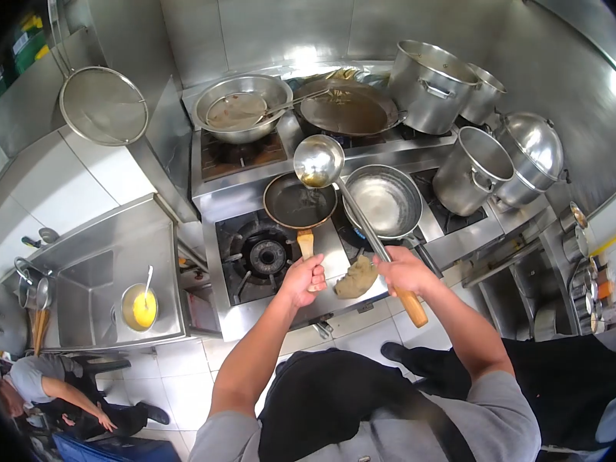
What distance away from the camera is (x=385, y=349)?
1293 millimetres

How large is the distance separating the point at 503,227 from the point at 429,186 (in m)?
0.446

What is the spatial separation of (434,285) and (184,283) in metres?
1.183

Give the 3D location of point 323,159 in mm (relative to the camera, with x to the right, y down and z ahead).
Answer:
(43, -202, 647)

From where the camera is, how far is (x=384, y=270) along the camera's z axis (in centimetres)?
42.0

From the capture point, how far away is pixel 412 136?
899 millimetres

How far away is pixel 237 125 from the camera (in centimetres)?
77.4

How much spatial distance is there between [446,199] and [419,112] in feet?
1.265

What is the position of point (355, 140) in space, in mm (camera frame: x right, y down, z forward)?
(193, -374, 919)

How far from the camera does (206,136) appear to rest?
882 mm

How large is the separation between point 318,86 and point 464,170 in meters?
0.677

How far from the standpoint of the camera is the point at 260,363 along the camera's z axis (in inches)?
14.55

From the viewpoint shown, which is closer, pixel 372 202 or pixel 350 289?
pixel 350 289

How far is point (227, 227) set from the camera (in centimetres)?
81.4

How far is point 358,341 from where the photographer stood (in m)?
1.335

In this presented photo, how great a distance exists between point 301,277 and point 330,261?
0.969ft

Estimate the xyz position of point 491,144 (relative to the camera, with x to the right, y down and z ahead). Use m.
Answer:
(0.748, -0.356, 0.710)

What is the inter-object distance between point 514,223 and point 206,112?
4.845ft

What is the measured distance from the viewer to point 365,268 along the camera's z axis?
0.712 m
